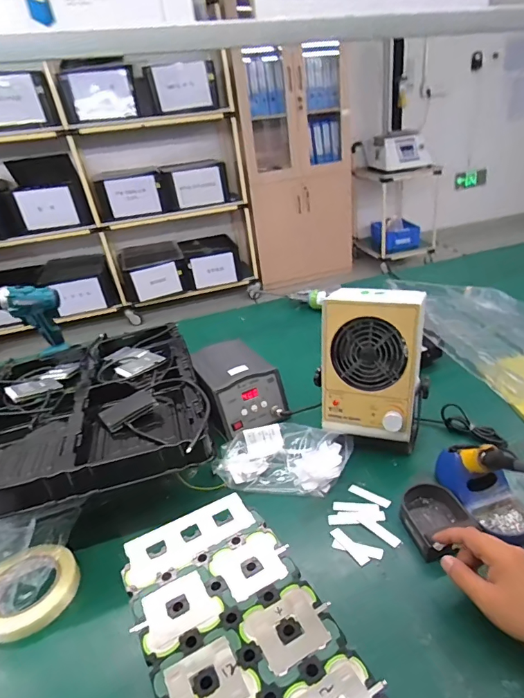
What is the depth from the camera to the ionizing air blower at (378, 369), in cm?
68.3
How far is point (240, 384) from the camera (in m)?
0.77
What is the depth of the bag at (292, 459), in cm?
69.2
